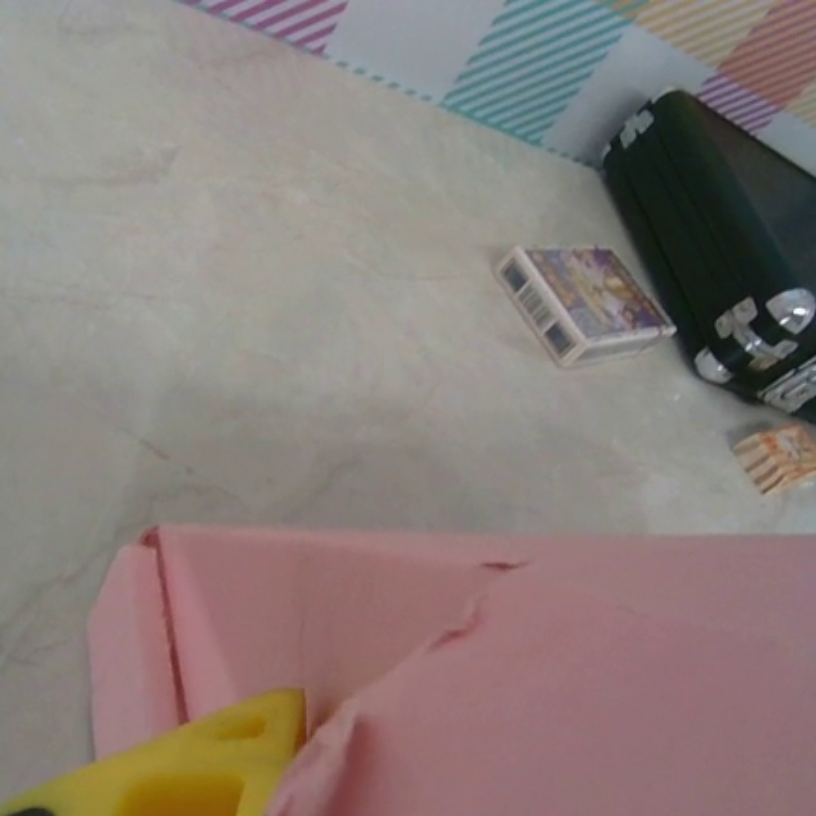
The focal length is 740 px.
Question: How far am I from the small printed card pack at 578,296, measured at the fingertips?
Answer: 29.9 centimeters

